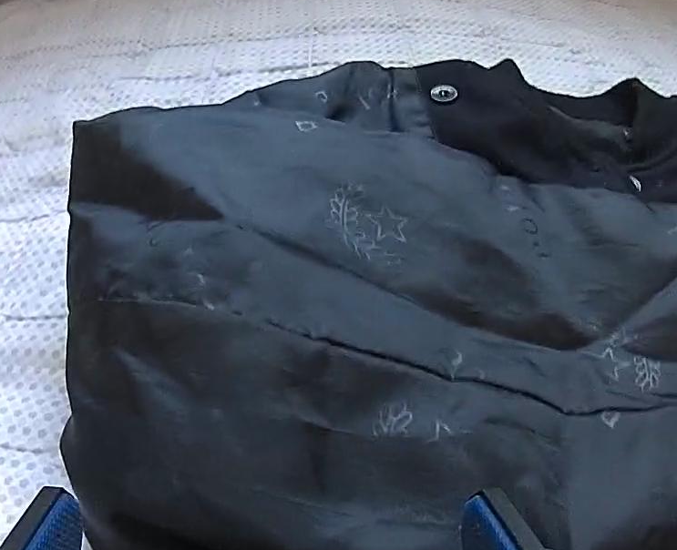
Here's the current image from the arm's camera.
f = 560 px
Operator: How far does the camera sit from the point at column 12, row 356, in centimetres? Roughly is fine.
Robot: 22 cm.
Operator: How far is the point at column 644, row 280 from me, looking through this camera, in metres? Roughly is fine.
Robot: 0.19 m.
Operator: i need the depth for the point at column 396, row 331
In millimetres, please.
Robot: 153 mm.
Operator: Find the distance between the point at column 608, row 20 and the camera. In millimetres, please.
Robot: 478 mm.
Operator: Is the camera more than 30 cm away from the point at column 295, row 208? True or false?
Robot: False.
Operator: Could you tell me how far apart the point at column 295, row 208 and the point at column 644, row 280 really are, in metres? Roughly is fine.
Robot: 0.13 m.
